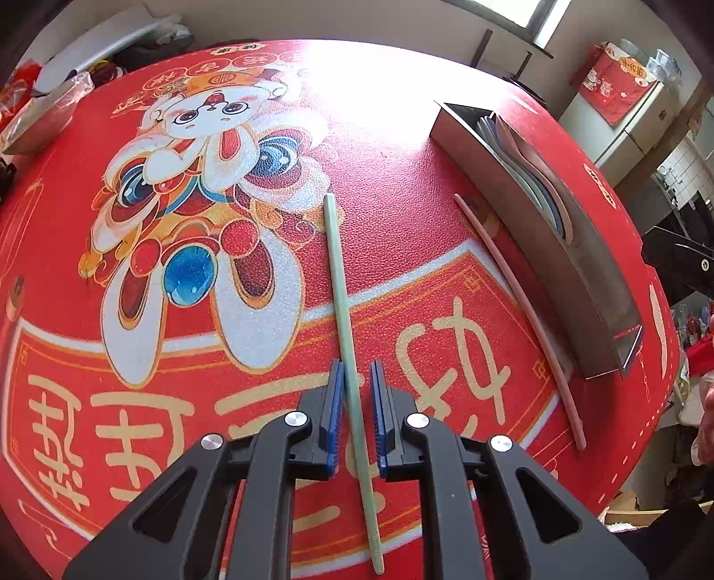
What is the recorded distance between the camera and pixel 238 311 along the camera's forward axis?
133 millimetres

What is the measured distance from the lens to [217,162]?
0.173 m

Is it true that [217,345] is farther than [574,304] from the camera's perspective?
No

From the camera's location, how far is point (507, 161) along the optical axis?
0.688 feet

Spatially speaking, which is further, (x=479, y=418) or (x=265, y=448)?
(x=479, y=418)

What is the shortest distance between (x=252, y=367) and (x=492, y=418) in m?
0.134

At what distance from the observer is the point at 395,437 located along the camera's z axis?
7.7 cm

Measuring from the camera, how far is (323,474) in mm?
66

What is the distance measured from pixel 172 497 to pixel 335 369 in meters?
0.083

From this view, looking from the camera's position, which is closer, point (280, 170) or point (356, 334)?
point (356, 334)

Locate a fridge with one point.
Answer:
(624, 129)

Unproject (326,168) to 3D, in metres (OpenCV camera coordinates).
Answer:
(-0.021, -0.094, 0.186)

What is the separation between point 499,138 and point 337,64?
0.847 ft

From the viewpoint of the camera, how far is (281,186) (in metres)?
0.172

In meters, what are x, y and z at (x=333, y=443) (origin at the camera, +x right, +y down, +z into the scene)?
(-0.006, 0.044, 0.074)

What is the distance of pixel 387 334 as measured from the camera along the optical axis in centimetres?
14.3

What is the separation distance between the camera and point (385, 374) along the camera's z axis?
135mm

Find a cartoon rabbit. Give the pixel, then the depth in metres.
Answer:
[195,147], 0.177 metres

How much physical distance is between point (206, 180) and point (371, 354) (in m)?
0.163
